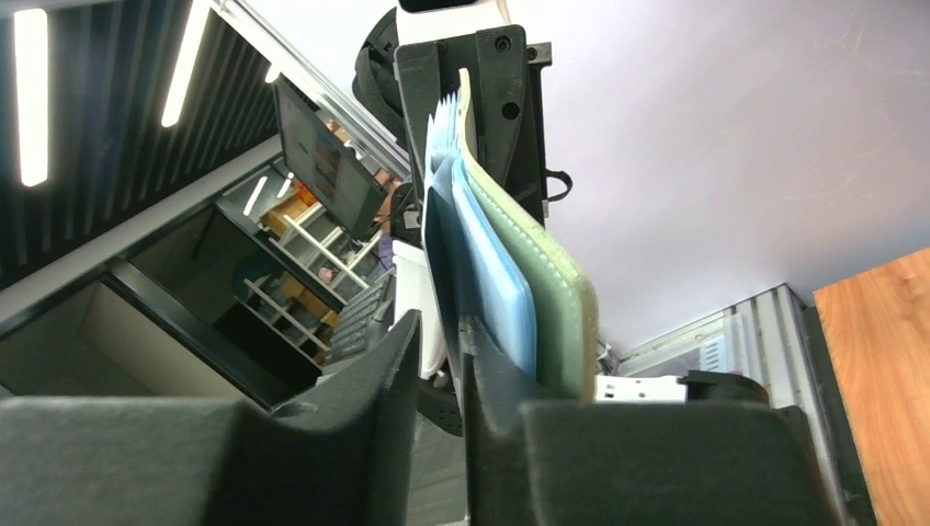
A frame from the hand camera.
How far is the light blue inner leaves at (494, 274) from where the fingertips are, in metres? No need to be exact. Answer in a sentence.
The fingertips are 0.04 m from the light blue inner leaves at (494, 274).

